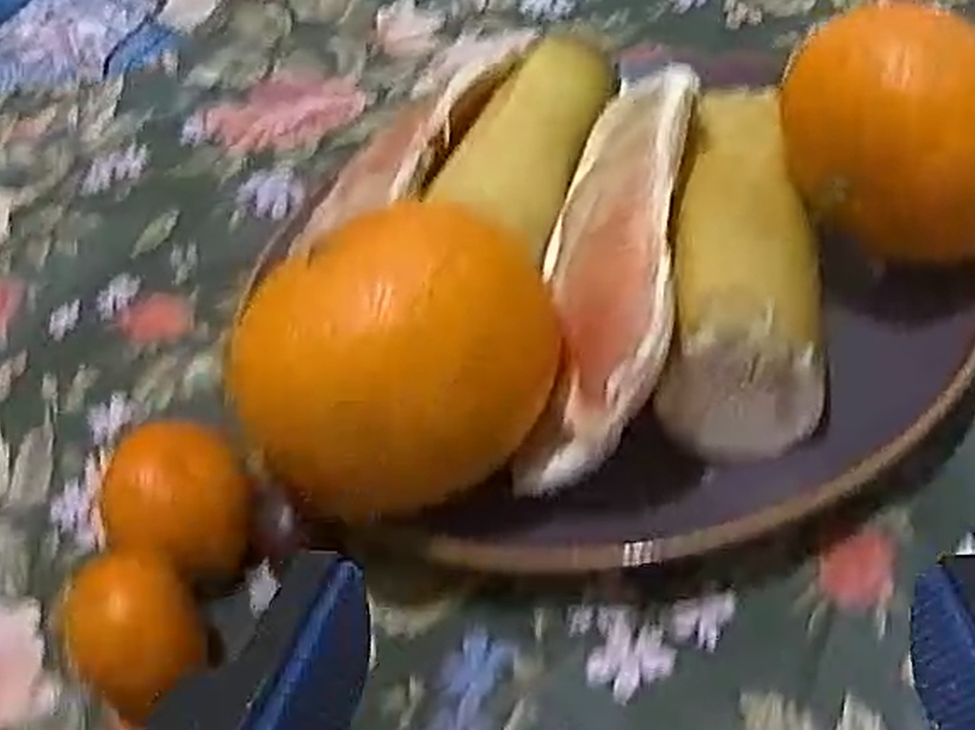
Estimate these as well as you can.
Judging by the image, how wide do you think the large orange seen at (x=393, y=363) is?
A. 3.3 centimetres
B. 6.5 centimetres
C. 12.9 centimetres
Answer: B
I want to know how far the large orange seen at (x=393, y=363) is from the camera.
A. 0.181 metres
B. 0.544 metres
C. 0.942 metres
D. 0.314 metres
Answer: A
